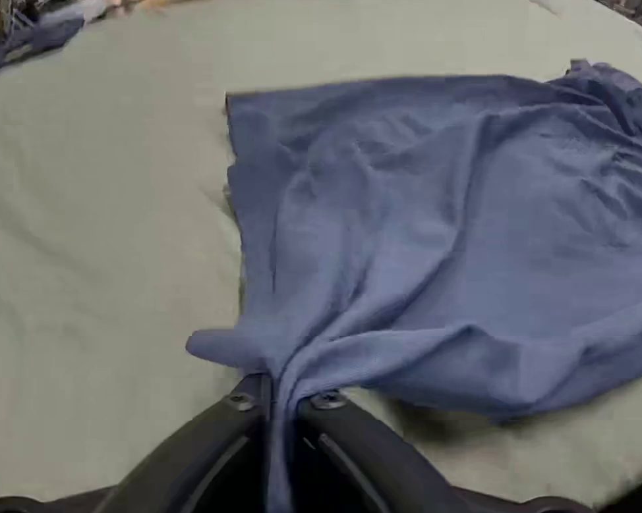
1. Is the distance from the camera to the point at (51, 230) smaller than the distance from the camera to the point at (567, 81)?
yes
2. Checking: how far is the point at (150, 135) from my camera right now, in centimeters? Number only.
38.7
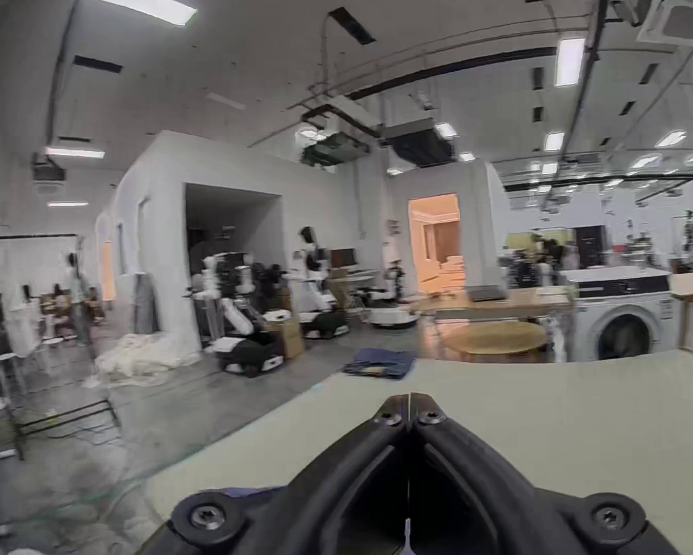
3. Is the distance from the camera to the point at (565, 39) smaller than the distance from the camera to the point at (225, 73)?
yes
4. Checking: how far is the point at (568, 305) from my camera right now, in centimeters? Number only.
122.9
